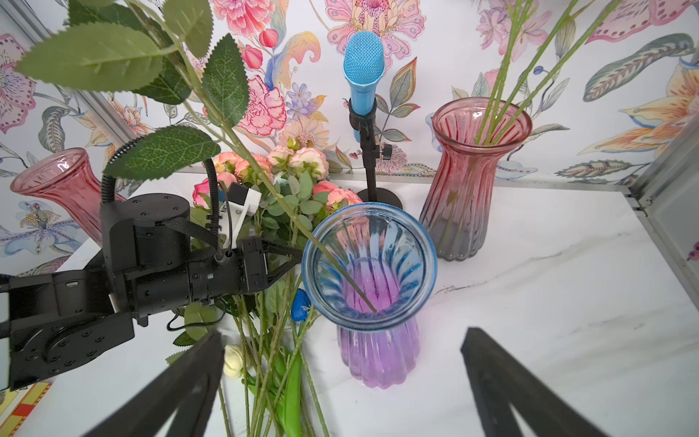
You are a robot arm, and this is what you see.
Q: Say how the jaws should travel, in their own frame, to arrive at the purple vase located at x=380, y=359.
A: Right by 40 millimeters, down by 161 millimeters and forward by 103 millimeters.
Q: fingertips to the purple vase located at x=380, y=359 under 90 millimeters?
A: Nope.
